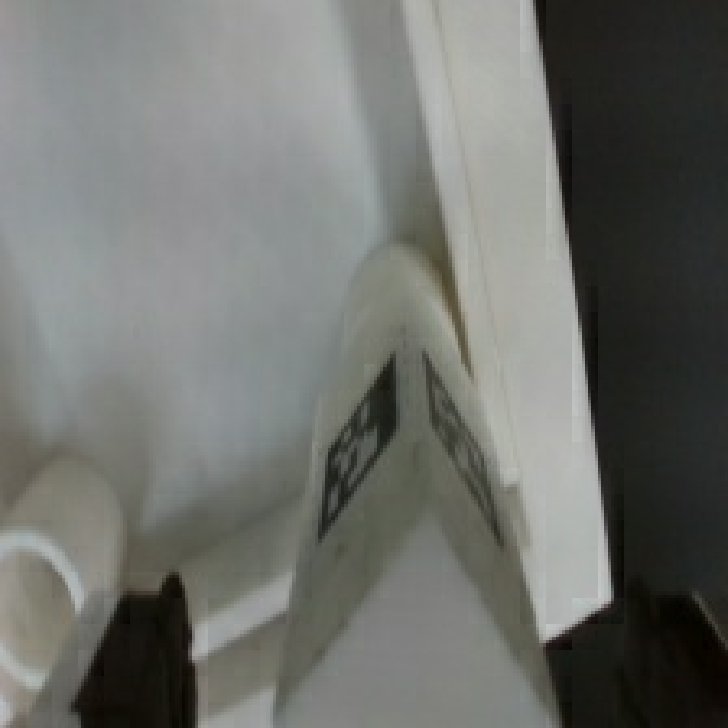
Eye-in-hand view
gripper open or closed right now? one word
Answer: open
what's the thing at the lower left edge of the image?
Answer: It's a white, rounded cylindrical piece with a hollow circular end.
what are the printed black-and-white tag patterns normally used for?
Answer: visual tracking and pose estimation
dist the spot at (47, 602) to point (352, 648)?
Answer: 0.134 metres
